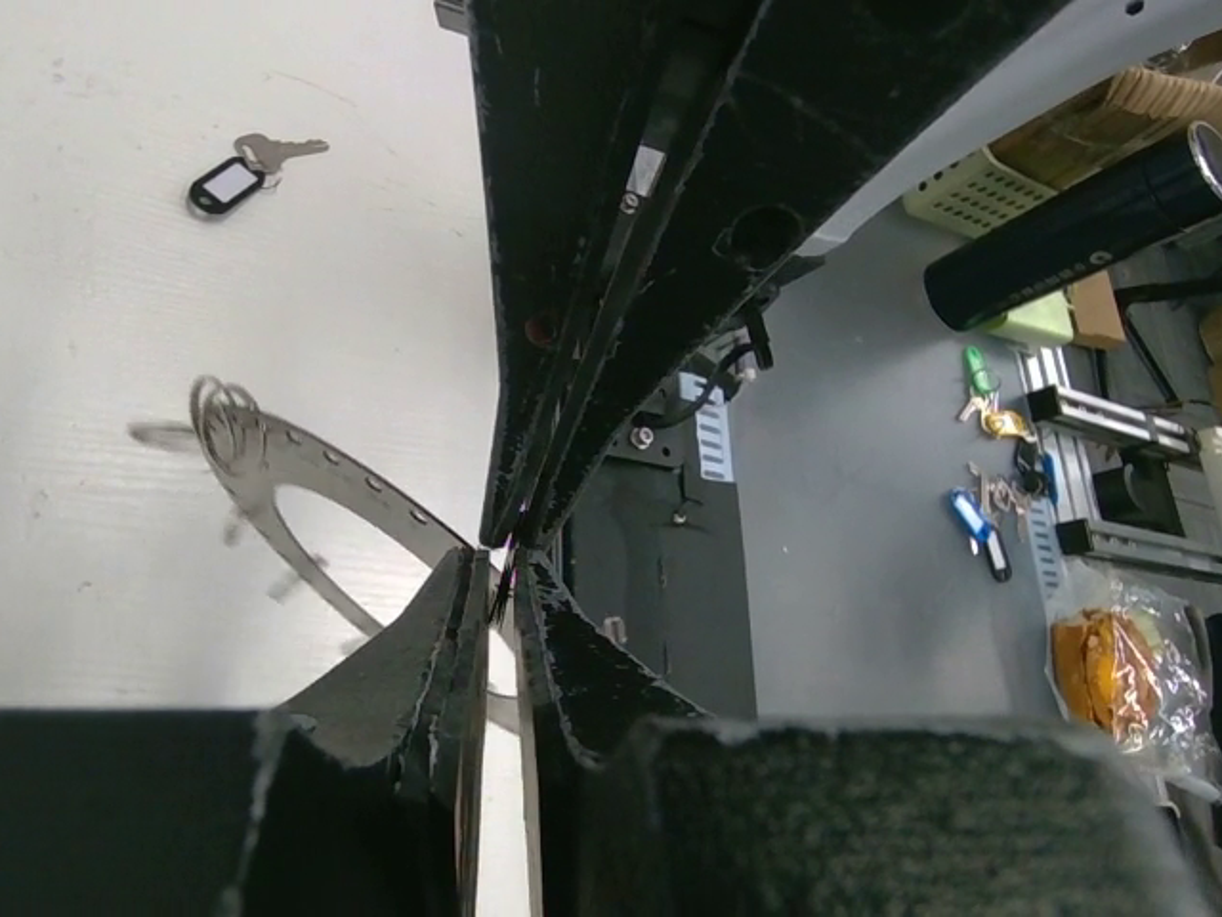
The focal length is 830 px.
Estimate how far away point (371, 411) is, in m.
0.44
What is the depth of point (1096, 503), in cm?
78.0
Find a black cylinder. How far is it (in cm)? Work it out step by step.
Pixel: (1083, 230)
Edges: (1065, 190), (1101, 270)
Size in the image = √((1101 − 1065)² + (270 − 190)²) = 88 px
True size ≈ 6.9 cm
Distance from the camera = focal length × true size / size in the image = 830 × 6.9 / 88 = 65.1 cm
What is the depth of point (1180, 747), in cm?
64.4
